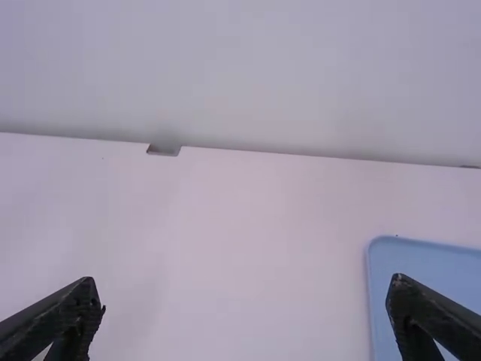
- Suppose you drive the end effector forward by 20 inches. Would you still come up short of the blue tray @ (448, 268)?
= no
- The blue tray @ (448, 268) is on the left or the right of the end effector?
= right
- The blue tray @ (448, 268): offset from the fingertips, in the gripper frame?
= right by 11.0 inches, down by 8.0 inches, forward by 9.3 inches
